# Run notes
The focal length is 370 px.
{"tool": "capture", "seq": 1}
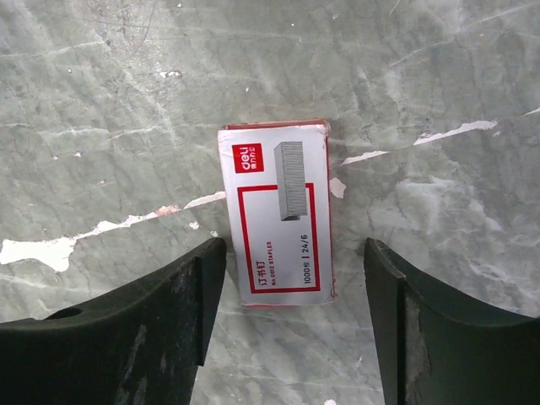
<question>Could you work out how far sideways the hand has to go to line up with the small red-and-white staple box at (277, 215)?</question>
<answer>Left 0.5 centimetres</answer>
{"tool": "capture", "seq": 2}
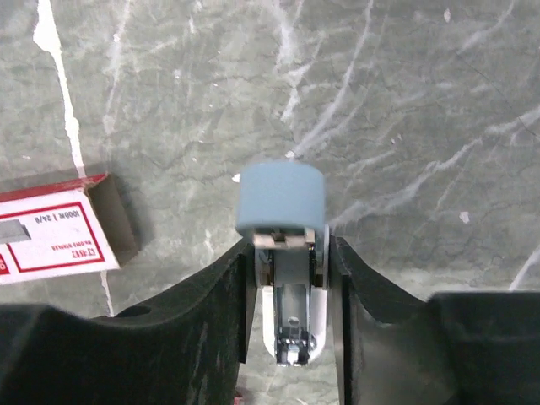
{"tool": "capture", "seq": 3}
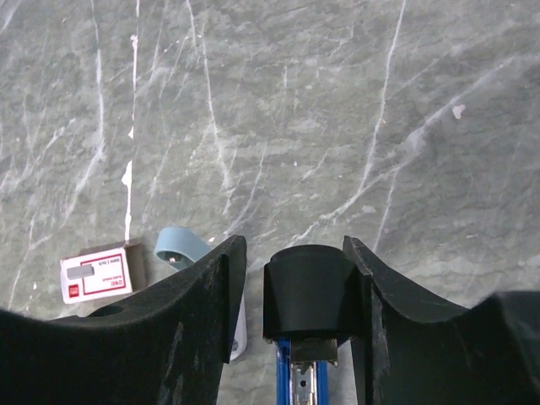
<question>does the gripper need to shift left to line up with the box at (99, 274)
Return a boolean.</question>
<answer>True</answer>
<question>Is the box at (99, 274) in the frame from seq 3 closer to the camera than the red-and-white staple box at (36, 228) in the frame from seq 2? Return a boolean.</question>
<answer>False</answer>
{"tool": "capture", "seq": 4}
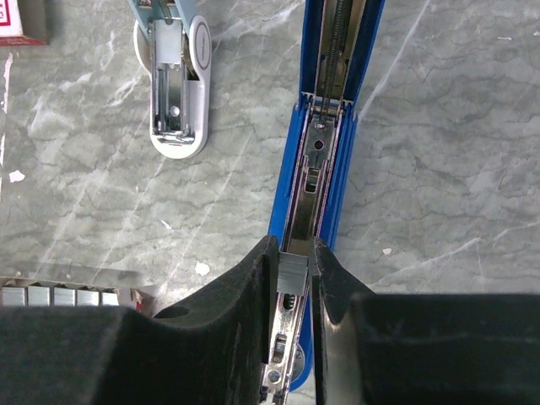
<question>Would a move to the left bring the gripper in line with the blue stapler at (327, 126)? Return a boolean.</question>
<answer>False</answer>
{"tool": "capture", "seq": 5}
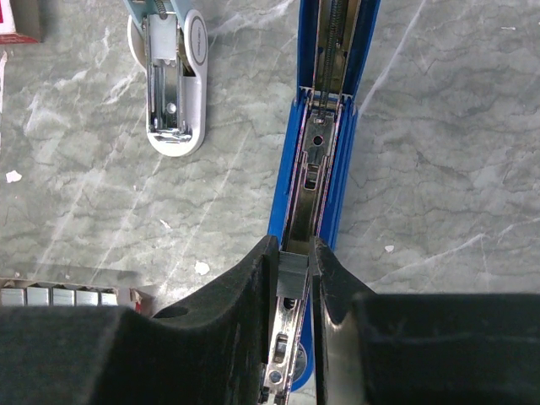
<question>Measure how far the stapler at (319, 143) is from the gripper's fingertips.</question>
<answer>~4.4 centimetres</answer>
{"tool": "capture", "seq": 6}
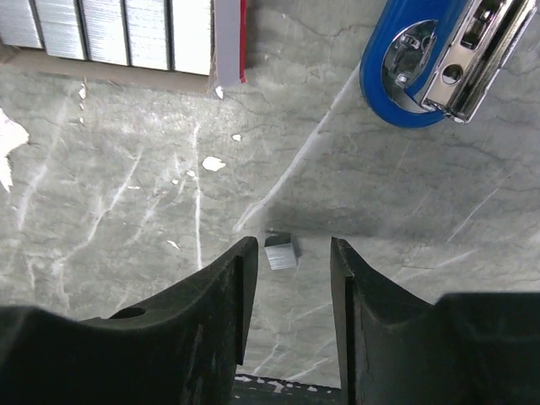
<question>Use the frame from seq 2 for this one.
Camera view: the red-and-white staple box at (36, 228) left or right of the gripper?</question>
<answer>Left</answer>
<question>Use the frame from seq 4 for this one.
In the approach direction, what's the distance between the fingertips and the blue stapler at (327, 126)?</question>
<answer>~4.4 centimetres</answer>
